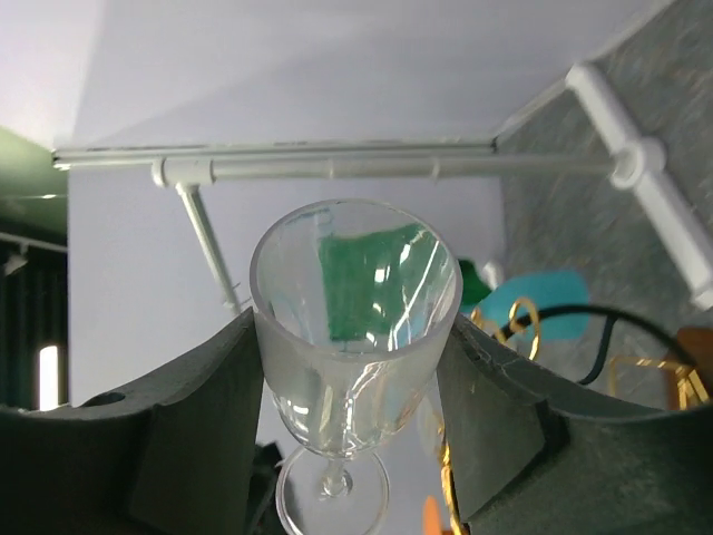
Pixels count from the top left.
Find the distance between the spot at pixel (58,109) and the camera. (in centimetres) Roughly 69.6cm.
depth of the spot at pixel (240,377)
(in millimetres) It's 105mm away.
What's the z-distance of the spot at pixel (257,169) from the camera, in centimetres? It's 46.8cm away.
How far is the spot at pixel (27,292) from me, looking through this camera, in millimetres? Estimated at 2285mm.
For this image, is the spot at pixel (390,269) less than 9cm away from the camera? no
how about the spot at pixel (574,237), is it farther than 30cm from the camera yes
